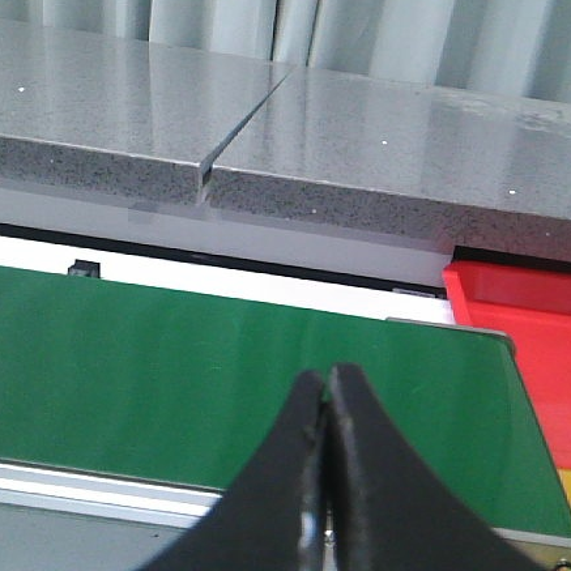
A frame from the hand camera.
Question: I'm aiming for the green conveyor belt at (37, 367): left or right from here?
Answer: left

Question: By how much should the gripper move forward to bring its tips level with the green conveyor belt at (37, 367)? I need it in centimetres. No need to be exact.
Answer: ~17 centimetres

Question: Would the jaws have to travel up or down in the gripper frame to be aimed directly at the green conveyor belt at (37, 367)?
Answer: down

